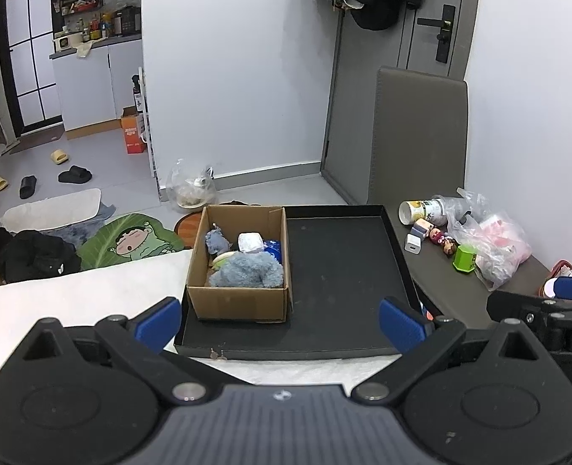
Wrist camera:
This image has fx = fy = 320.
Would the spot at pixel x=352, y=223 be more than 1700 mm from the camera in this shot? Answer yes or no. No
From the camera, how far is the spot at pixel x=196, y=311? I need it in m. Approx. 0.469 m
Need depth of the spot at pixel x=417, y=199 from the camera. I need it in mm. Approx. 811 mm
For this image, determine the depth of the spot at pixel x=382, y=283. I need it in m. Approx. 0.570 m
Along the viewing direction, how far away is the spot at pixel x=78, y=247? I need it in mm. Approx. 1172 mm
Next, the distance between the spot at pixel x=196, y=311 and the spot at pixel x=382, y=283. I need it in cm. Approx. 33.8 cm
